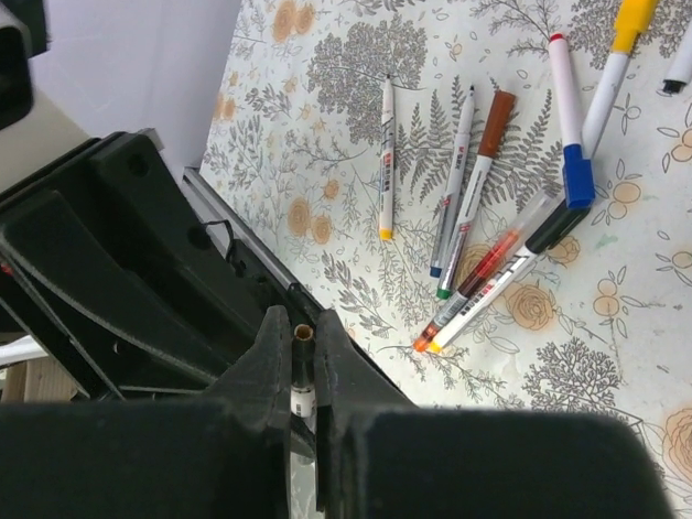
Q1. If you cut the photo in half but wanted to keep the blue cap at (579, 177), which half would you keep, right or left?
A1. Right

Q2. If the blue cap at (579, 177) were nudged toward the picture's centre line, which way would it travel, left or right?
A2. Left

